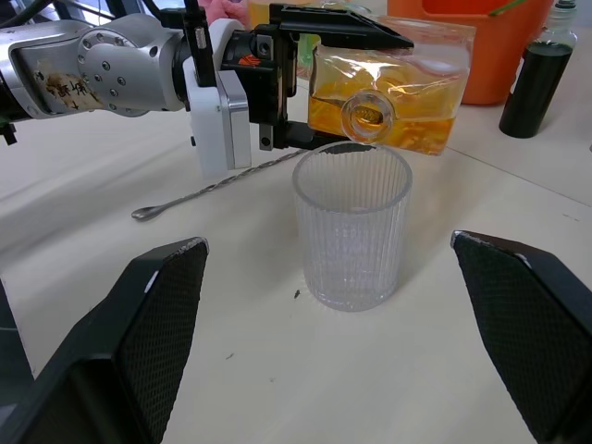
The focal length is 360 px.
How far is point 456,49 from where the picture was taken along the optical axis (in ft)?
0.714

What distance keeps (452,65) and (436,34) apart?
3.6cm

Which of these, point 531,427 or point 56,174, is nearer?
point 531,427

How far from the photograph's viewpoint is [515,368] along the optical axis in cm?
7.6

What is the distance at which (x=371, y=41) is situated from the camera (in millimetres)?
212

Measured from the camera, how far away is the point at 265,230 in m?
0.308

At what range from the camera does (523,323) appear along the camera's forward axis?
0.238 feet

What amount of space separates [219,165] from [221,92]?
39mm

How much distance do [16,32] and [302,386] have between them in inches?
11.23

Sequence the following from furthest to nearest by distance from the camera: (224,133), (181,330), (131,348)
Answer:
(224,133) → (181,330) → (131,348)

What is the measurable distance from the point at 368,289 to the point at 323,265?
35mm

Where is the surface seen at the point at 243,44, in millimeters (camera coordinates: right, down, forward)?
(-32, -104, 219)

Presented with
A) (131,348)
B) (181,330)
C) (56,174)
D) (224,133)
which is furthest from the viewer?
(56,174)

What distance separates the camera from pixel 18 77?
22.8cm

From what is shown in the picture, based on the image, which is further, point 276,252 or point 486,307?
point 276,252

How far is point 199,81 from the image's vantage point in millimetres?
190

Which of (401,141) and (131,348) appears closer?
(131,348)

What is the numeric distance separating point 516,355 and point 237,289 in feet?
0.702

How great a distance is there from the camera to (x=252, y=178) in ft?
1.182

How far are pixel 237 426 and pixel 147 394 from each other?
159 mm

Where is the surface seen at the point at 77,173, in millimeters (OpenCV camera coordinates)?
(-238, -47, 390)

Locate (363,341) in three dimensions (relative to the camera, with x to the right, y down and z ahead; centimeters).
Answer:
(4.2, 7.9, 23.0)

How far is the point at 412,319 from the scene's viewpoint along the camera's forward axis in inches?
9.37
